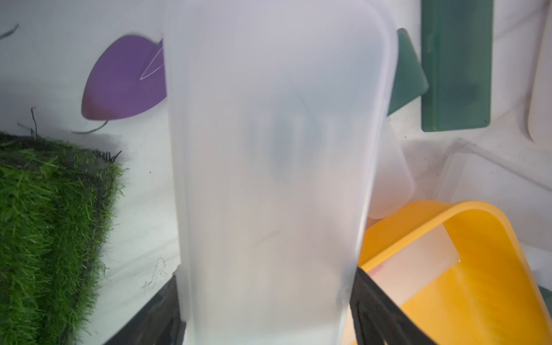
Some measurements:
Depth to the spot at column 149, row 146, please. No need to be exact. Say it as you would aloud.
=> twenty-two centimetres
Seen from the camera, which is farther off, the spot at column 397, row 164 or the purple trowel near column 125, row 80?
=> the spot at column 397, row 164
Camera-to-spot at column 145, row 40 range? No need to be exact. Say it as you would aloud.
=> twenty-one centimetres
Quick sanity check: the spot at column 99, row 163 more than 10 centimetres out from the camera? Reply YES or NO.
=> YES
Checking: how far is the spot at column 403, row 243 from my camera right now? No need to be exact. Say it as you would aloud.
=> eighteen centimetres
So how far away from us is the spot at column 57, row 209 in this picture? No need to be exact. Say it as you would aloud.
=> nineteen centimetres
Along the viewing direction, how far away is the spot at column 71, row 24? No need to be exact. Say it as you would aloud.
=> twenty-one centimetres
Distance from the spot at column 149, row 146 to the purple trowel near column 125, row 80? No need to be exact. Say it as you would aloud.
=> seven centimetres
